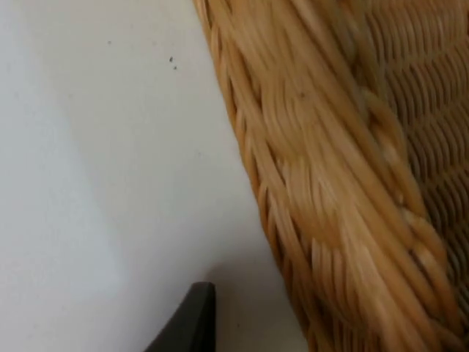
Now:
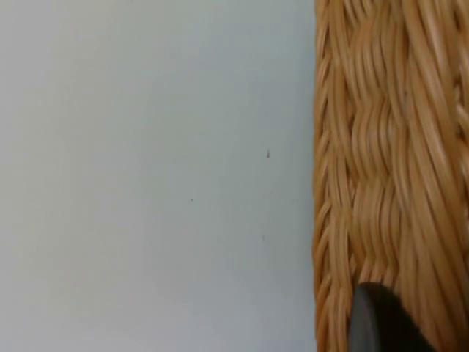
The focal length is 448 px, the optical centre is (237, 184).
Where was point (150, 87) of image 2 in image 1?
out of view
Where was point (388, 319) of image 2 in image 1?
on the gripper
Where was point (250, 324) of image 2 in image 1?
out of view
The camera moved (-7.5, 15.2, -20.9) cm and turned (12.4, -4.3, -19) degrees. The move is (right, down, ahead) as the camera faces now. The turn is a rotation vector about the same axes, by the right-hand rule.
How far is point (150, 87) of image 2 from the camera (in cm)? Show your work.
Same point in image 1: out of view, so can't triangulate
Depth ≈ 27.3 cm
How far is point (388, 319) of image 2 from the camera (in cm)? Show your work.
Same point in image 1: it moves with the camera, so can't triangulate
Depth ≈ 9.5 cm
